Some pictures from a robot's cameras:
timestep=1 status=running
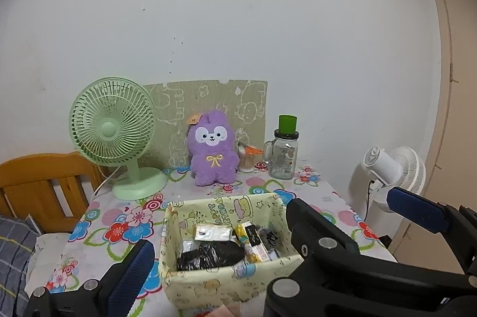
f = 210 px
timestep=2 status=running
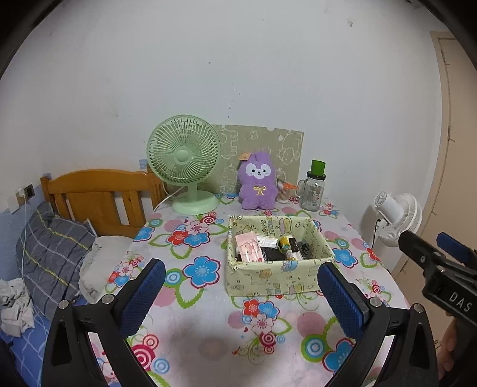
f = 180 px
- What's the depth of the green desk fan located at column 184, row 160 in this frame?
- around 474 millimeters
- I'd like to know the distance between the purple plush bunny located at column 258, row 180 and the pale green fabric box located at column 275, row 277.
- around 399 millimeters
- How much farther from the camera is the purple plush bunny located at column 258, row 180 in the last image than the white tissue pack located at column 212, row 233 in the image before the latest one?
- 334 millimeters
